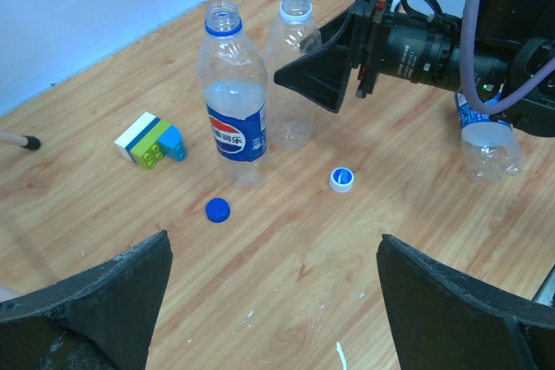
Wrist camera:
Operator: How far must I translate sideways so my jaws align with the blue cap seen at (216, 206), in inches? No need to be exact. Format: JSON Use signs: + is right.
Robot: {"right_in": -3}
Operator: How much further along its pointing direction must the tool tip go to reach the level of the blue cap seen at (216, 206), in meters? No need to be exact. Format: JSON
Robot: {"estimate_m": 0.19}
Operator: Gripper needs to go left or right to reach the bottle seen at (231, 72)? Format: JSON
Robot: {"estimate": "left"}
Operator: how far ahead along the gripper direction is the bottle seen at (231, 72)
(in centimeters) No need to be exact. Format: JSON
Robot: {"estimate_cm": 20}
